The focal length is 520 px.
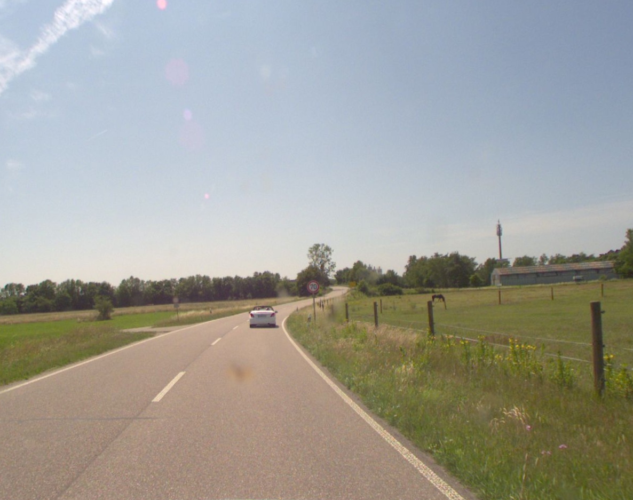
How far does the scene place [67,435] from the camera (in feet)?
18.7

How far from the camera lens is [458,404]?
690 centimetres

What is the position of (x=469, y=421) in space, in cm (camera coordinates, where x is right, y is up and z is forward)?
(158, -182, 569)

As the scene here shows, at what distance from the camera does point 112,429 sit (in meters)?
6.05

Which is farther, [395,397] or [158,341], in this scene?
[158,341]

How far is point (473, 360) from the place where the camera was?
38.6 ft

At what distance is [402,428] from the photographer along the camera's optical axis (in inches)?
247

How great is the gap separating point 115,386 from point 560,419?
7.54 m

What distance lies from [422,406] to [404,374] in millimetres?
1930

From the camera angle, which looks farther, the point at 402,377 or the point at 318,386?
the point at 318,386

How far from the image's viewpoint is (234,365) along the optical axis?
12955 millimetres

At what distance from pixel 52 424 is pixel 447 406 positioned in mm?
5179

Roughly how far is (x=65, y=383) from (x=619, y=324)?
74.2 feet

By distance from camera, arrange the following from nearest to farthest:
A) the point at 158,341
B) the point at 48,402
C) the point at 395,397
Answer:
1. the point at 395,397
2. the point at 48,402
3. the point at 158,341

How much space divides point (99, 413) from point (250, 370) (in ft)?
16.8

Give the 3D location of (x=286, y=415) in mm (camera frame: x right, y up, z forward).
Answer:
(-446, -2288, 7046)

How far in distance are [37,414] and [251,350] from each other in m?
10.4

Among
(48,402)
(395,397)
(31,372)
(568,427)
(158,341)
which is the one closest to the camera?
(568,427)

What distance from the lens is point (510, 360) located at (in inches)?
381

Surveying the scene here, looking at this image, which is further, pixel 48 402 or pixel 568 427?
pixel 48 402

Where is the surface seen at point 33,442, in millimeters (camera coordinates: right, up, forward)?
(-3257, -2183, 5342)

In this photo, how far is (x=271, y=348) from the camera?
1784 cm

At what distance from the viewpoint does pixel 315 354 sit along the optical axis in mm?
14947
